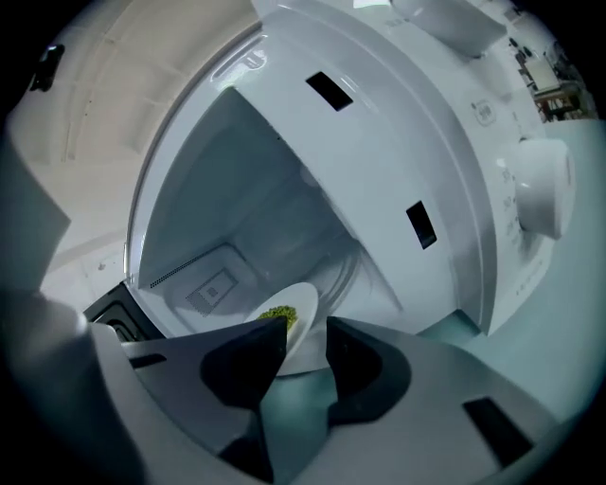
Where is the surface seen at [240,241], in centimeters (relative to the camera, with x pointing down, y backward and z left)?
(-0.7, -38.4, 18.2)

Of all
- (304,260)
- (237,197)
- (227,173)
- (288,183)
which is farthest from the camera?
(304,260)

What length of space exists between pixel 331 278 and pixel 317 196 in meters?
0.205

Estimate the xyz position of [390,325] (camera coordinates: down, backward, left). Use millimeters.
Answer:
(59, -85, -62)

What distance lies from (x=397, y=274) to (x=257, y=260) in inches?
14.88

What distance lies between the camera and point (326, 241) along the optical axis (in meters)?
0.348

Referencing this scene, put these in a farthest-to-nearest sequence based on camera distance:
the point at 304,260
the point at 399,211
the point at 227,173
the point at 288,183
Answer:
1. the point at 304,260
2. the point at 288,183
3. the point at 227,173
4. the point at 399,211

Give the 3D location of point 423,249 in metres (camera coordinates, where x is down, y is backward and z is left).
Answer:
(0.003, -0.063, -0.064)

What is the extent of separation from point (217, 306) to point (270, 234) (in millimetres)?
213

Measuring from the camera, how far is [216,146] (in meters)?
0.088

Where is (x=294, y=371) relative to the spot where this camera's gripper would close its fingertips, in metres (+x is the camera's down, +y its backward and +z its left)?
(0.082, -0.014, 0.003)

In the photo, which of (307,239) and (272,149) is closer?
(272,149)

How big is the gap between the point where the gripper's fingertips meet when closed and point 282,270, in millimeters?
294

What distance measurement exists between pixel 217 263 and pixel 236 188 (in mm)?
227

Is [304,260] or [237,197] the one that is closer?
[237,197]

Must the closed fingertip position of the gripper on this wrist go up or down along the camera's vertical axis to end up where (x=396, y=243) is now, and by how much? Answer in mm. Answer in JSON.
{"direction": "up", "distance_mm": 53}

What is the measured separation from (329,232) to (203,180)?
27.9 centimetres

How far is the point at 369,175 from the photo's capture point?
0.057 metres

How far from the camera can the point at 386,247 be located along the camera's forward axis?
0.068 metres

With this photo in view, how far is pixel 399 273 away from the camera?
0.232 feet

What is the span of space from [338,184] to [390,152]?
0.093ft

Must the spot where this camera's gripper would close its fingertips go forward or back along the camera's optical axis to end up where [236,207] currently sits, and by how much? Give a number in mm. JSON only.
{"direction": "forward", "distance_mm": 150}

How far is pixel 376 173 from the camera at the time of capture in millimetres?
57

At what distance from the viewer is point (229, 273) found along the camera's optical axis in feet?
1.162

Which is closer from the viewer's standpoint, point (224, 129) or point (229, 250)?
point (224, 129)

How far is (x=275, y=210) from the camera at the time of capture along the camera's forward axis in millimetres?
342

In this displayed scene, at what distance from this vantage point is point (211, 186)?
133mm
